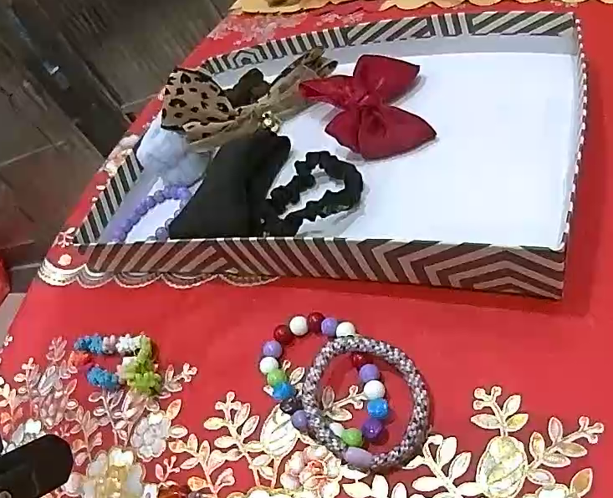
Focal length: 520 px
Out of the point at column 536, row 184 and the point at column 10, row 48, closest to the camera is the point at column 536, row 184.
The range from the camera to the point at column 238, row 14 is 0.62 m.
In camera coordinates, the point at column 273, row 107 has a depth of 0.39 m.
The point at column 416, row 486 appears at a camera distance of 0.19 m.
The estimated depth of the point at column 461, row 337 from the camera is 0.22 m.
